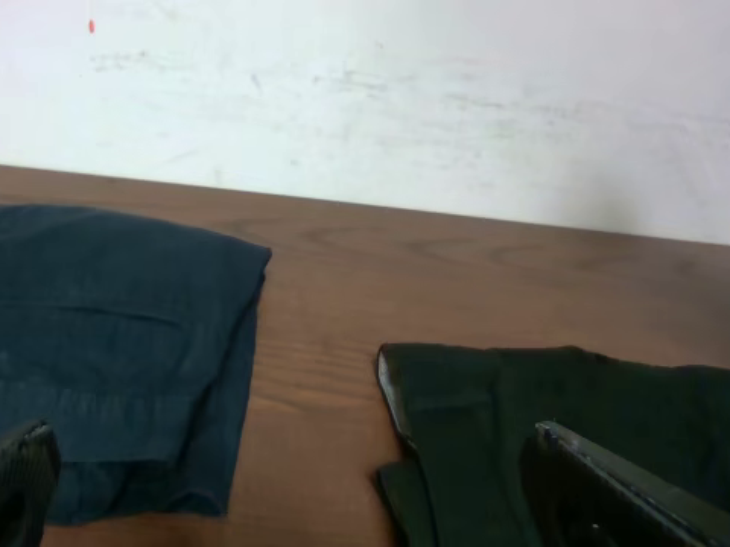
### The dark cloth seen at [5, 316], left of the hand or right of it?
Hmm, left.

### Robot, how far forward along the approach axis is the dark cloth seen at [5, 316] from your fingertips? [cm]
Around 18.2 cm forward.

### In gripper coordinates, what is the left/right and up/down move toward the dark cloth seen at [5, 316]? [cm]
It's 17.3 cm left and 8.0 cm down in the gripper's frame.

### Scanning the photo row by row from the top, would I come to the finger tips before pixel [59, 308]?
No.

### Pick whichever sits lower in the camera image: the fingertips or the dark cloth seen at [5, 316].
In the camera image, the fingertips appear lower than the dark cloth seen at [5, 316].

